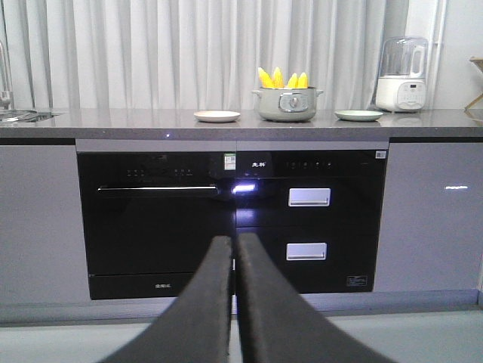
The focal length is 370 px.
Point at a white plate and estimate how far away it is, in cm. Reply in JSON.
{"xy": [207, 116], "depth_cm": 147.1}
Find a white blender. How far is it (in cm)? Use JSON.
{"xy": [401, 83], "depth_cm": 178.8}
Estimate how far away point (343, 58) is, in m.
1.959
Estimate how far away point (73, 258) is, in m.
1.447
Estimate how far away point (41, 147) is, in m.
1.325
